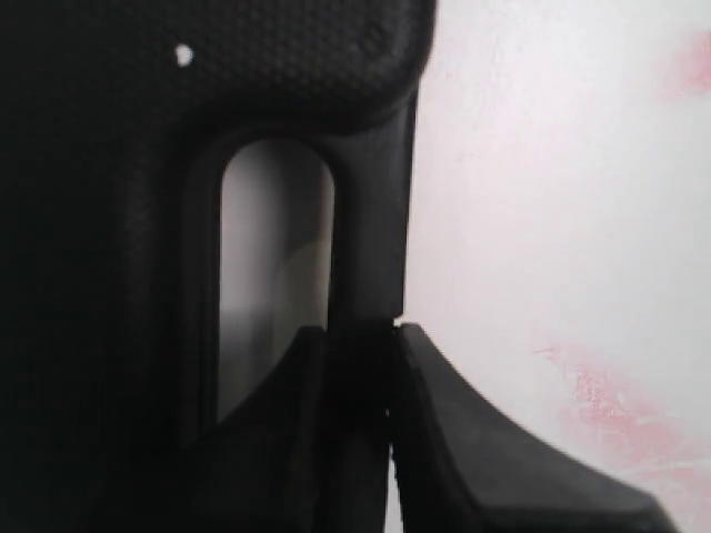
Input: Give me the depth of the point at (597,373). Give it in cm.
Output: 15.6 centimetres
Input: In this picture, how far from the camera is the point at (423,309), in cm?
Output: 14.7 centimetres
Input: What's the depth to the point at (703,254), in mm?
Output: 152 millimetres
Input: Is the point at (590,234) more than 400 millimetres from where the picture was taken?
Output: No
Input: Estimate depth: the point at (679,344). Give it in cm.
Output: 15.7 centimetres
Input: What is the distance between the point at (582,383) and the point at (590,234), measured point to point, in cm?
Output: 4.3 centimetres
